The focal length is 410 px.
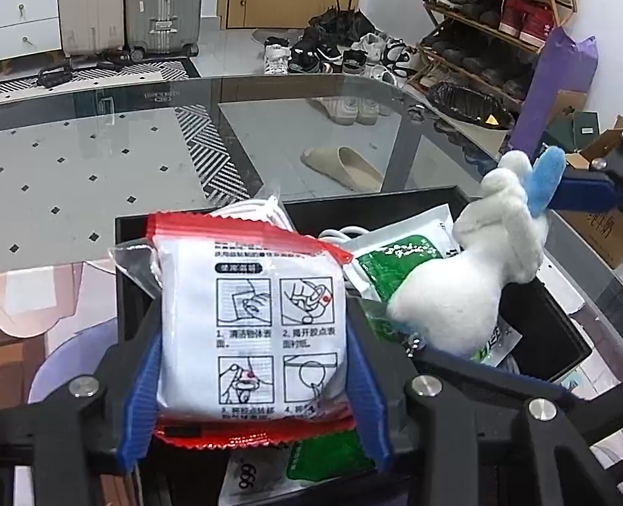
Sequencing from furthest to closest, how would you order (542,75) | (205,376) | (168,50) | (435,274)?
(168,50) > (542,75) > (435,274) > (205,376)

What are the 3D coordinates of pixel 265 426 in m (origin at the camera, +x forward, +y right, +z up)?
(0.106, -0.011, -0.049)

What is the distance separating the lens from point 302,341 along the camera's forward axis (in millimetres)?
106

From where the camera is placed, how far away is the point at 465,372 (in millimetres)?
116

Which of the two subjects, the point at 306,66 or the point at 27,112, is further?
the point at 306,66

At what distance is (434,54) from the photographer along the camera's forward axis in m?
1.670

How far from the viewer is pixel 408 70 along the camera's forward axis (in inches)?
73.87

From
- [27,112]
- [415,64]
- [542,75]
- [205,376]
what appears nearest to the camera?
[205,376]

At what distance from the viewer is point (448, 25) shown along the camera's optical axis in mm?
1703

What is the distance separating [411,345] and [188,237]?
8.1 cm

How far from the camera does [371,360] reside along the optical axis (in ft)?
0.302

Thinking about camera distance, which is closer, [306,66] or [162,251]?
[162,251]

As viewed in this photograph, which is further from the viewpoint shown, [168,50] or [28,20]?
[168,50]

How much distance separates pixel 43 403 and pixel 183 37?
1930 millimetres

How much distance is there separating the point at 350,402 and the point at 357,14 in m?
2.610

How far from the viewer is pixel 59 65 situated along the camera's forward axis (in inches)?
56.39

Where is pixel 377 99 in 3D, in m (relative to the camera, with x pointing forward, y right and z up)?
(0.541, 0.098, 0.215)

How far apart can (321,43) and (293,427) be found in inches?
79.37

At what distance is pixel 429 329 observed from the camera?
0.131 metres

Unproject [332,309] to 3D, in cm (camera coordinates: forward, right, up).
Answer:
(11.1, 0.6, -1.6)

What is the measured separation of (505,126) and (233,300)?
3.435ft

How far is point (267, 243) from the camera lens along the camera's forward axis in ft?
0.381

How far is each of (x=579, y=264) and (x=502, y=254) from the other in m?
0.258
